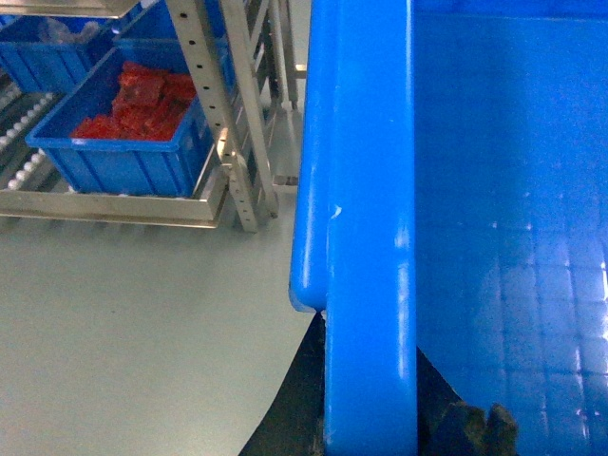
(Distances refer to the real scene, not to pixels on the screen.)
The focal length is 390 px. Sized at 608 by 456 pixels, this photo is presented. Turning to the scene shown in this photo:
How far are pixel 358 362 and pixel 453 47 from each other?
0.861 ft

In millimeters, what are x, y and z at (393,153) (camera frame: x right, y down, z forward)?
(14, -15, 70)

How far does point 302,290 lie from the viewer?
0.07 meters

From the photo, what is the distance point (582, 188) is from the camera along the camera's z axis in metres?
0.24

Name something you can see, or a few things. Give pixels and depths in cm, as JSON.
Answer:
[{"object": "blue box", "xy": [127, 123], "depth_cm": 104.0}]

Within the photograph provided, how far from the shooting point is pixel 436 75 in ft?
0.84

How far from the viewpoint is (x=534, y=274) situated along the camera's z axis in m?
0.22

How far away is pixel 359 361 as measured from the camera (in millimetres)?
64

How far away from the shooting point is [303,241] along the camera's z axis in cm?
7.3

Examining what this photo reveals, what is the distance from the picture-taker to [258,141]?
42.13 inches

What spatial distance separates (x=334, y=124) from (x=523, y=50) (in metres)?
0.26

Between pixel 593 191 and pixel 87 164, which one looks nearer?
pixel 593 191

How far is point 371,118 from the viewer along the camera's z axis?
0.07 m

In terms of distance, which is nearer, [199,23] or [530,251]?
[530,251]

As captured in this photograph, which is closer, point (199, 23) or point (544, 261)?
point (544, 261)

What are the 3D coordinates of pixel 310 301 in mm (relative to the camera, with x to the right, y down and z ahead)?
(-1, 12, 72)

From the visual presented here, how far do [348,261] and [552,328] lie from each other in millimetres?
200

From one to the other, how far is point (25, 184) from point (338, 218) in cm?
126.8
